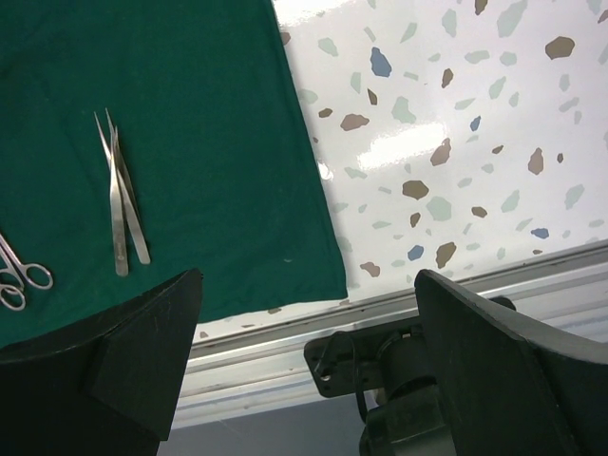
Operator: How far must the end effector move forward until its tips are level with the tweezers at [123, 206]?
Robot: Close to 5.2 in.
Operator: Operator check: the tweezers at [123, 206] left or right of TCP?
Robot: From what I can see, left.
